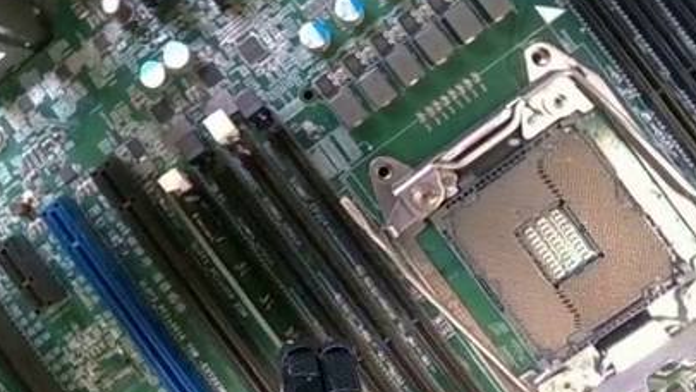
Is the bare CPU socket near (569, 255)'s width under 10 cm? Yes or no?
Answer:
Yes.
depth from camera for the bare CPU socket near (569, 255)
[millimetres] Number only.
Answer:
197
